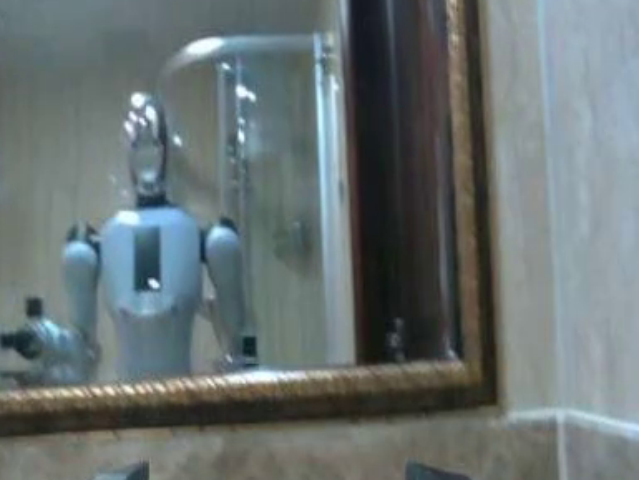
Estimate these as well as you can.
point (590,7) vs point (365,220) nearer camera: point (590,7)
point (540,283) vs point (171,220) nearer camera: point (540,283)
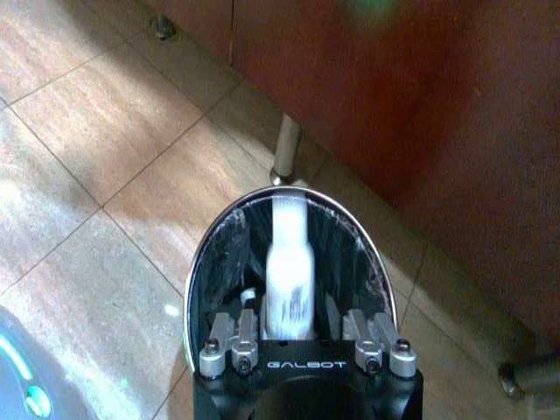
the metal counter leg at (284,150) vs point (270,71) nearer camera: point (270,71)
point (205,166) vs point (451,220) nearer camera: point (451,220)
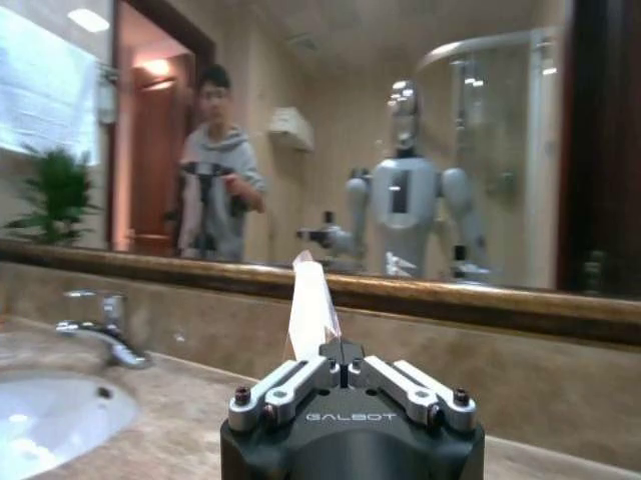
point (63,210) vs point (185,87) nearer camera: point (63,210)
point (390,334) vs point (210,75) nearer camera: point (390,334)
